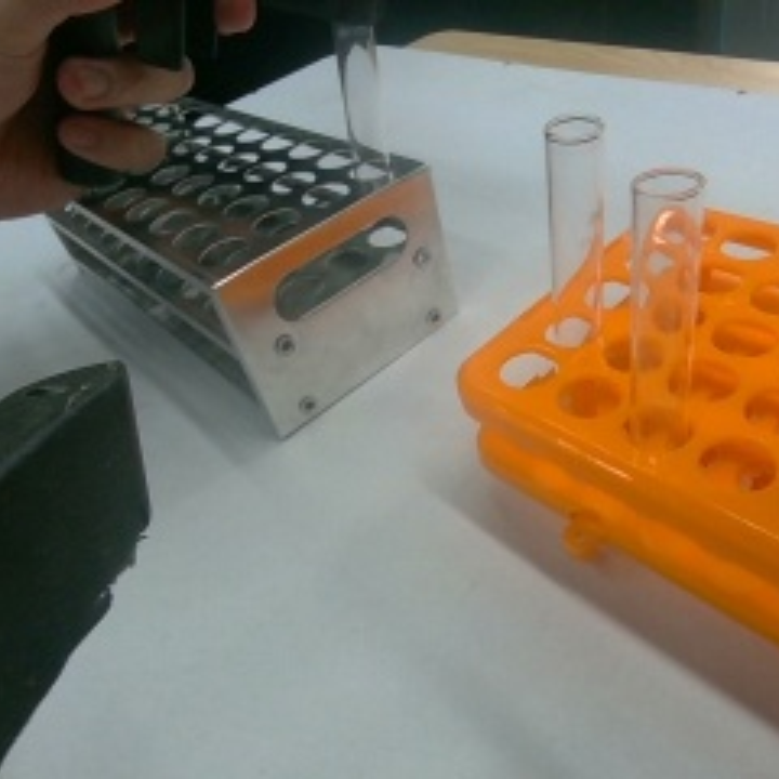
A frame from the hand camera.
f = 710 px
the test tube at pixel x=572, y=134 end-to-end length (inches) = 3
